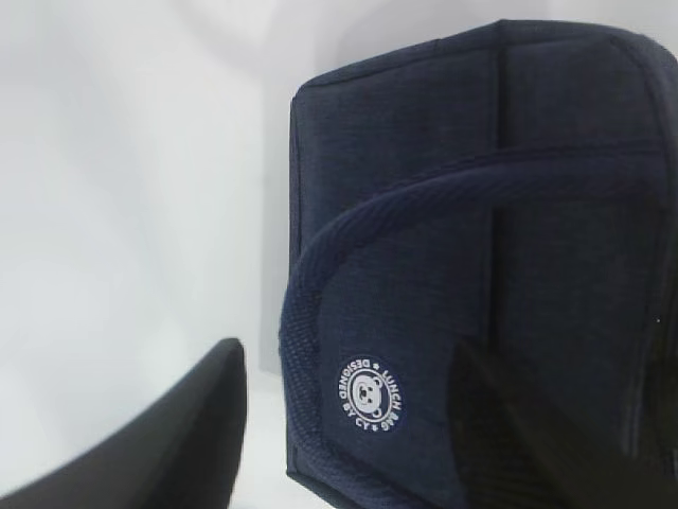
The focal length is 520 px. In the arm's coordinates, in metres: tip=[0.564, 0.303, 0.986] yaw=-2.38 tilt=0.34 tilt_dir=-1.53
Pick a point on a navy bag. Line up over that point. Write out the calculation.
Navy bag: pixel (479, 331)
Spot straight below the gripper: (266, 248)
Gap right in the image ≈ 0.030 m
Gap up in the image ≈ 0.010 m (as if seen from straight overhead; perspective puts the point's pixel below the landing spot)
Image right, in the arm's axes = (cos(yaw), sin(yaw)) = (cos(-2.38), sin(-2.38)) = (-0.724, -0.690)
Image up, in the arm's axes = (-sin(yaw), cos(yaw)) = (0.690, -0.724)
Move = gap right × image right + gap up × image up = 0.030 × (-0.724, -0.690) + 0.010 × (0.690, -0.724) = (-0.015, -0.028) m
Goal = tip + move = (0.564, 0.303) + (-0.015, -0.028) = (0.549, 0.275) m
Distance to move = √((-0.015)² + (-0.028)²) = 0.032 m
Lined up before the move (within 0.02 m)? 0.032 ≥ 0.02, so no
